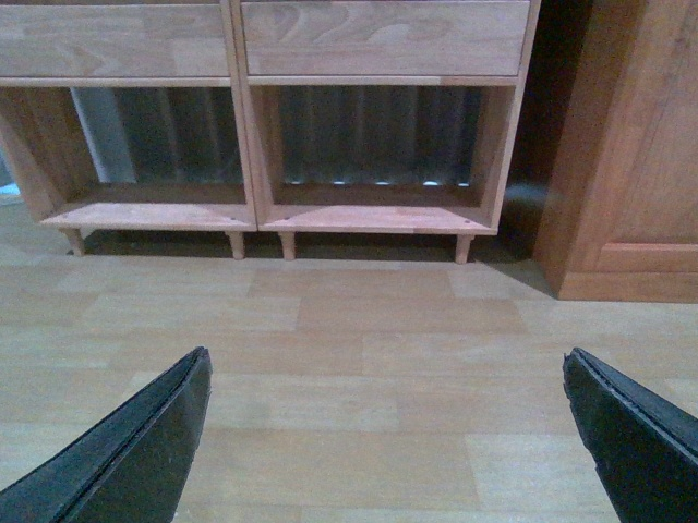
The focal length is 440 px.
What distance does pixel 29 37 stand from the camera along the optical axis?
93.3cm

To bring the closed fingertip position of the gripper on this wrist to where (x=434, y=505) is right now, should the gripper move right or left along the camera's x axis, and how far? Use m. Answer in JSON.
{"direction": "right", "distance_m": 0.112}

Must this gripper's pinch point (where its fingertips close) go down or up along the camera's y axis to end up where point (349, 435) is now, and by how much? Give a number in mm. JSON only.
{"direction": "down", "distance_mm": 253}

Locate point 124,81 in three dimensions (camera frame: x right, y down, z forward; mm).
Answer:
(-503, -417, 965)

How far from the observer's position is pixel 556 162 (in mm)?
1025

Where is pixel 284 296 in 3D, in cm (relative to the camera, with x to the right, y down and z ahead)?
(-15.2, 7.1, 101.7)

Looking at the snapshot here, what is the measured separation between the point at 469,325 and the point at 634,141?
1.608ft

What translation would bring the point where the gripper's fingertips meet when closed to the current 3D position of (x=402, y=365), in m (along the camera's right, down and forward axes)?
(0.096, 0.169, 0.738)

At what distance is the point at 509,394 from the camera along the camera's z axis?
77.7 cm

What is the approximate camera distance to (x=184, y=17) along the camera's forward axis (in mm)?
894

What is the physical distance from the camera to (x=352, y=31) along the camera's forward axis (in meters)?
0.87

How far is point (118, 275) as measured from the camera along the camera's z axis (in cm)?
107.3

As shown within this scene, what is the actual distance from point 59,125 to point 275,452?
1124mm

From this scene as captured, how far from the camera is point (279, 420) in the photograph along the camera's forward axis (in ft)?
2.40

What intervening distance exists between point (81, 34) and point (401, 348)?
0.96 meters

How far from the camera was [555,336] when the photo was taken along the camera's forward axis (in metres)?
0.91

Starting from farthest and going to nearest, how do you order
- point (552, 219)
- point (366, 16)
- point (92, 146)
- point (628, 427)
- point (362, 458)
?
point (92, 146), point (552, 219), point (366, 16), point (362, 458), point (628, 427)

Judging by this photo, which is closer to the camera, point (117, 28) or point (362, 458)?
point (362, 458)

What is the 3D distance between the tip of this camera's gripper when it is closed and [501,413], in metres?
0.73

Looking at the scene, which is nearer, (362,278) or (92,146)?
(362,278)

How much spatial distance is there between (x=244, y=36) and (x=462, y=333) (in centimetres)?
77.2

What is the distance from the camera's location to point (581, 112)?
91.5cm

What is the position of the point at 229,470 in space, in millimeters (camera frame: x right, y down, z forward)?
(-181, 308, 652)

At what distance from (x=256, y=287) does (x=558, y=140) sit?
792 millimetres

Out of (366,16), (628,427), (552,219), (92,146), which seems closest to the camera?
(628,427)

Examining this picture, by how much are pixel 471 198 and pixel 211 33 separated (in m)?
0.83
